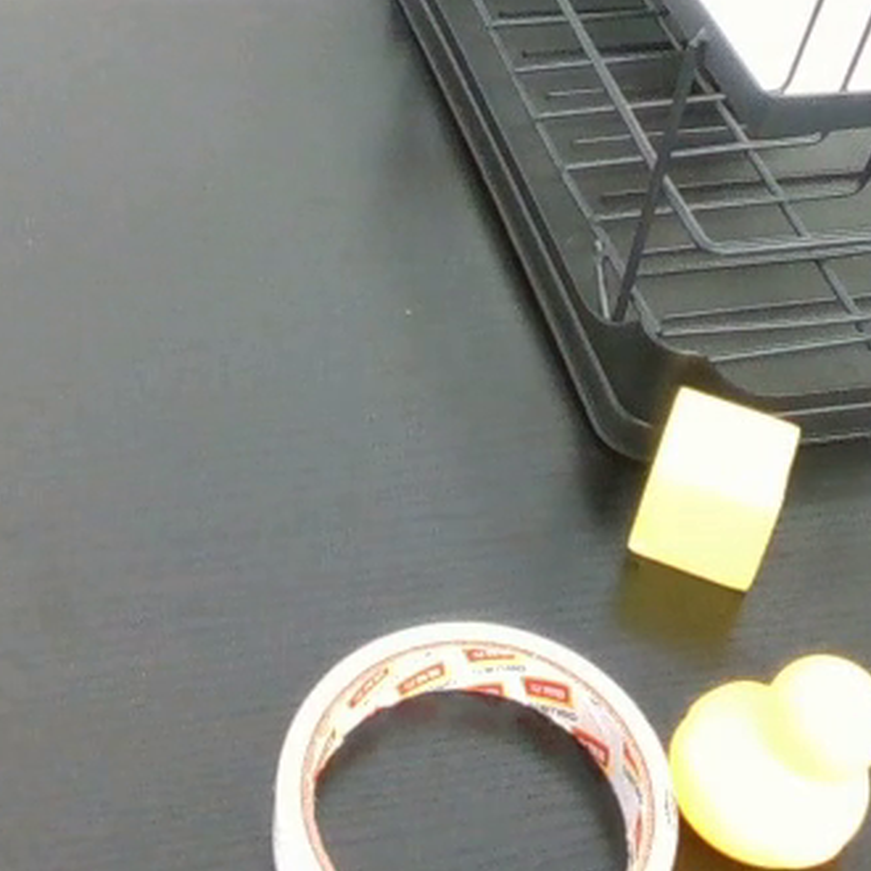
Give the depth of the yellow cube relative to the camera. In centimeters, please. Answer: 44.1 cm
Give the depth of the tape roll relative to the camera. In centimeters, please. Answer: 41.1 cm
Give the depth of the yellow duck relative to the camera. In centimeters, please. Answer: 38.7 cm
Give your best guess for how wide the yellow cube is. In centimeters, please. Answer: 3.6 cm
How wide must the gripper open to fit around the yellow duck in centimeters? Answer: 4.7 cm
